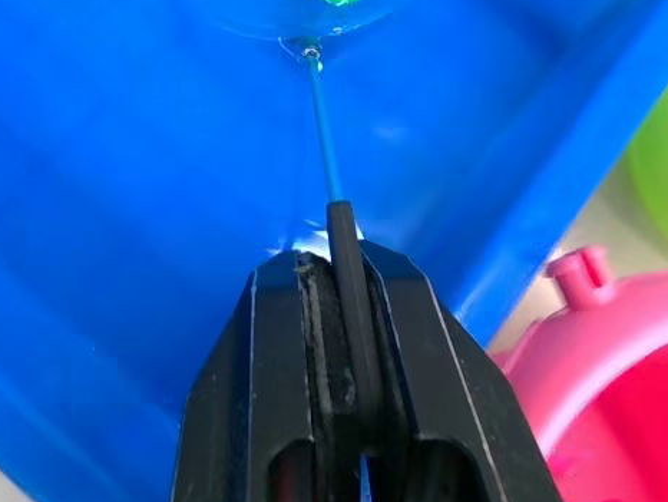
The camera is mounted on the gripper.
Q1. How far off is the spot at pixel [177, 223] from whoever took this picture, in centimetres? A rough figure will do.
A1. About 16 cm from the camera.

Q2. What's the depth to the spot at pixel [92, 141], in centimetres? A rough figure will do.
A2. Approximately 16 cm.

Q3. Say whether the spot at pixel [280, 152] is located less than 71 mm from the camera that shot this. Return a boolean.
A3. False

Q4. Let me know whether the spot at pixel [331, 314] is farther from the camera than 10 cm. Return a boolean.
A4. False

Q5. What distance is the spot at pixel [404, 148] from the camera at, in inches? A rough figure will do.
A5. The spot at pixel [404, 148] sits about 7 in away.

